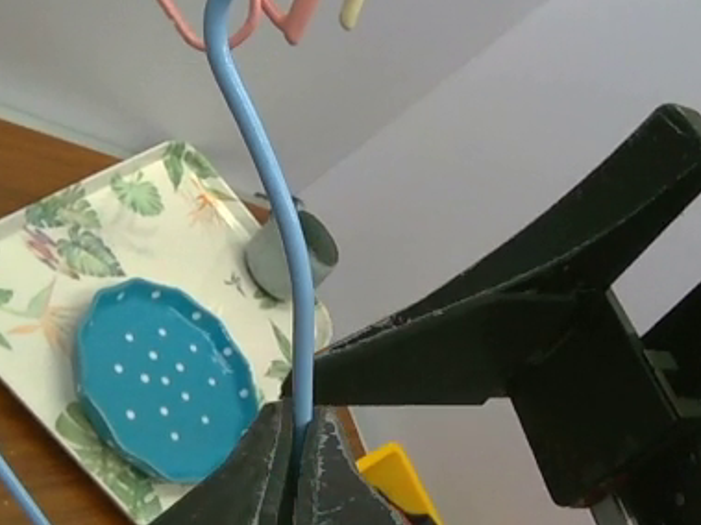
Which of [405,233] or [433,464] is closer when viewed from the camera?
[433,464]

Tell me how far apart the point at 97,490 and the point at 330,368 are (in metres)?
0.421

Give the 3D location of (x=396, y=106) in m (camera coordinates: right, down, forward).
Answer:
(0.061, -0.205, 0.971)

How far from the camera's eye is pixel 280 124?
918mm

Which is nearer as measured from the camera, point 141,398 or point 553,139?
point 141,398

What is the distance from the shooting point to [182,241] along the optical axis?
789 millimetres

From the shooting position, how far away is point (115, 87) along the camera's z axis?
0.765 metres

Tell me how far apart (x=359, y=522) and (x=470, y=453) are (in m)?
0.799

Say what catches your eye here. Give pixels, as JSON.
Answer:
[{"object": "wire", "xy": [282, 211]}]

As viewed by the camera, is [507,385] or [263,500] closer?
[263,500]

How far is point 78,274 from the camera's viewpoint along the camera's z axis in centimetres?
63.6

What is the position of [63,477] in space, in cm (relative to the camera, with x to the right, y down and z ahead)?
(-21.2, 15.9, 51.9)

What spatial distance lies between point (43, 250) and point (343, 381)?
1.646 ft

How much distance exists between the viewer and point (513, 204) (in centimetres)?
87.8

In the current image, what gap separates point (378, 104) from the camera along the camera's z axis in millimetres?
956

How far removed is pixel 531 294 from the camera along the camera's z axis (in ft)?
0.607

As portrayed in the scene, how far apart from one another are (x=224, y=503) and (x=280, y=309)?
0.778 metres

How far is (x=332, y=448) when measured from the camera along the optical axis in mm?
118
